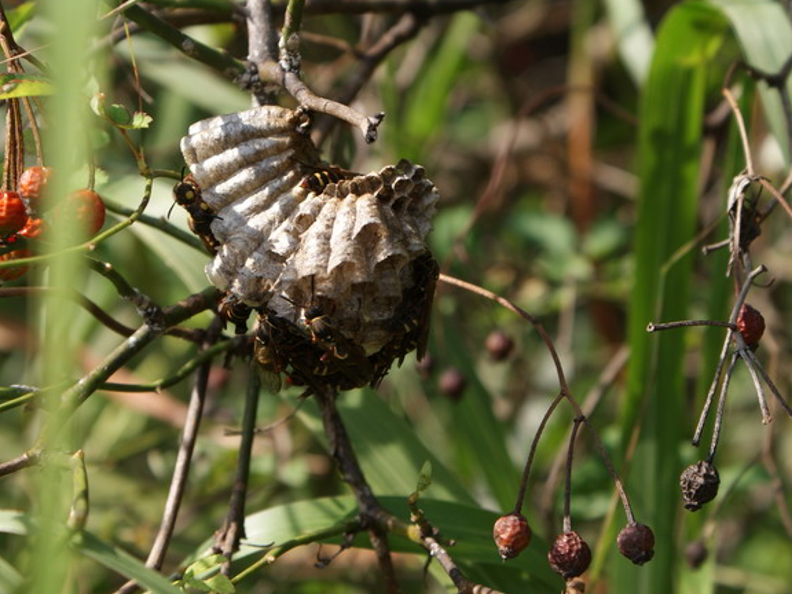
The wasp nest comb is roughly 58 millimeters across.
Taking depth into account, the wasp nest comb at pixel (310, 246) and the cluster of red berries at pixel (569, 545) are 72 millimeters apart.
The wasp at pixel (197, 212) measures 4 millimeters across.
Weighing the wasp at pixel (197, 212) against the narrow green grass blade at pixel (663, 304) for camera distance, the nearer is the wasp.
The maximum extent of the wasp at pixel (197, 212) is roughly 15 millimeters.
